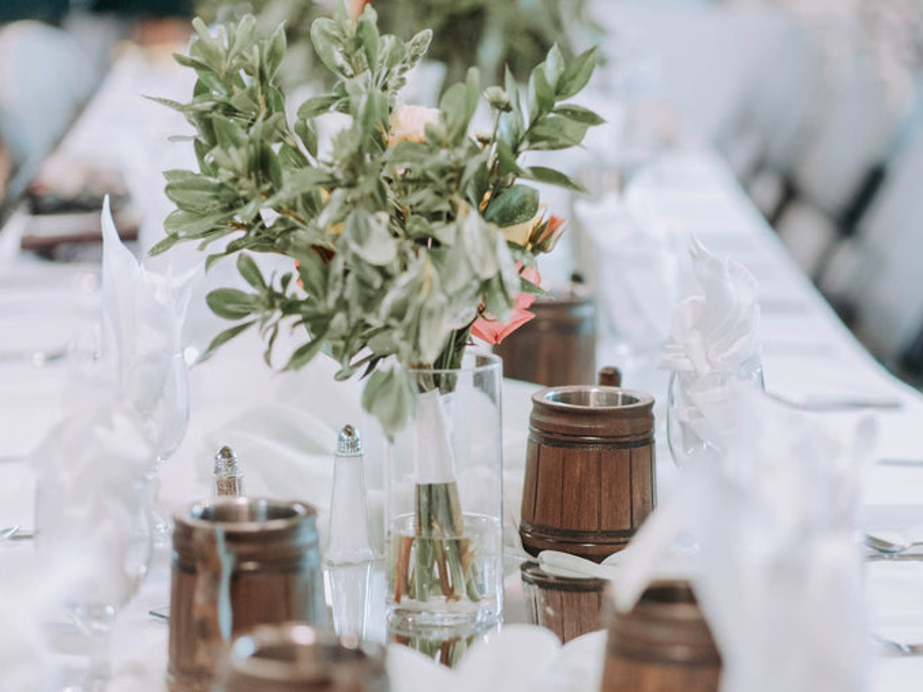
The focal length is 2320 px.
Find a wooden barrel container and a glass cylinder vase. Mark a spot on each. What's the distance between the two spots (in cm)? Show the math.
Wooden barrel container: pixel (237, 579), depth ≈ 150.9 cm
Glass cylinder vase: pixel (446, 504), depth ≈ 170.6 cm
Difference in the image plane ≈ 12.6 cm
Depth difference = 170.6 - 150.9 = 19.7 cm
Total distance = sqrt(difference in the image plane^2 + depth difference^2) = sqrt(12.6^2 + 19.7^2) = 23.4 cm
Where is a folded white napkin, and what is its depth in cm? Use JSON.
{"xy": [145, 337], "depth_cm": 177.6}
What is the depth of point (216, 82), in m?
1.687
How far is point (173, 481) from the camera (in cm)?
195.1
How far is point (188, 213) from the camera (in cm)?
167.3
